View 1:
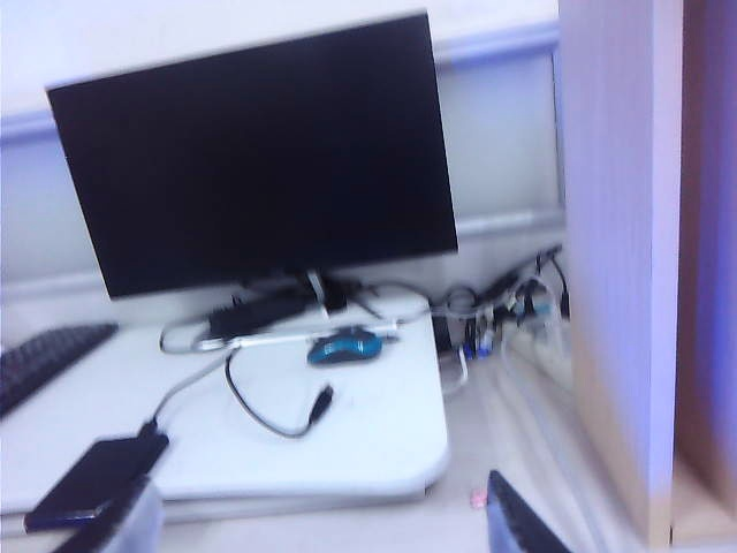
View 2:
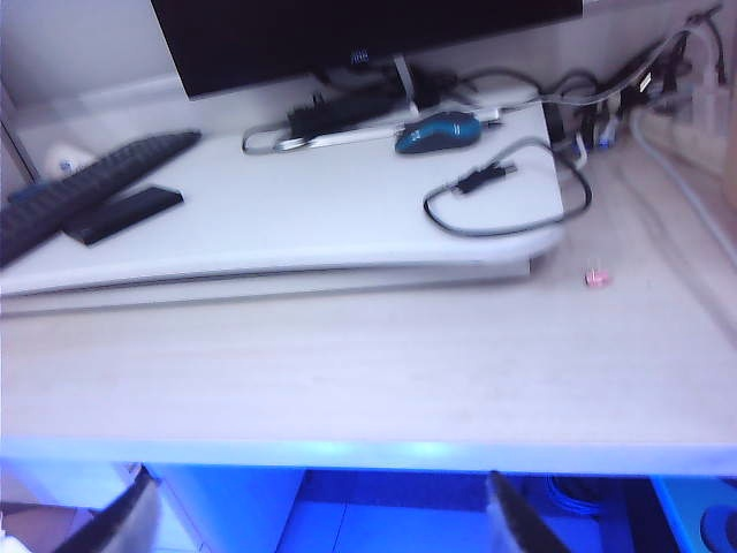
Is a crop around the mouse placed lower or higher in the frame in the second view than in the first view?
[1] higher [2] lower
1
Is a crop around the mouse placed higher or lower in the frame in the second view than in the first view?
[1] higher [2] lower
1
